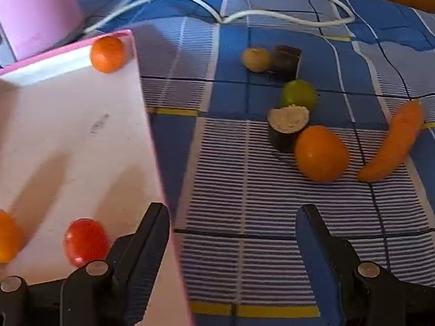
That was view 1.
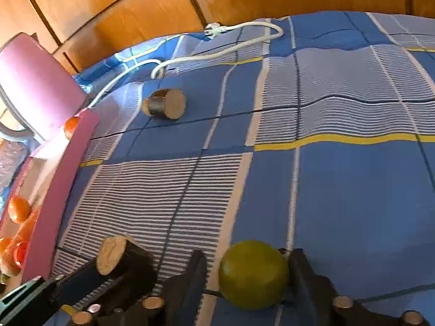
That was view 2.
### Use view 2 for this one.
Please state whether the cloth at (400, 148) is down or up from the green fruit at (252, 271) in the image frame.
up

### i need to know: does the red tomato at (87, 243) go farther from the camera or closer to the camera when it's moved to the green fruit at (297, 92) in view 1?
farther

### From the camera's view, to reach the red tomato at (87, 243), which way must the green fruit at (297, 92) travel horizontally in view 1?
left

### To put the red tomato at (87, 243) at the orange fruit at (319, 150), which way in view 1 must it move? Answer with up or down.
up

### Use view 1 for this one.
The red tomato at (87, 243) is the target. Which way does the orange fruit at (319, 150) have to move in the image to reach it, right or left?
left

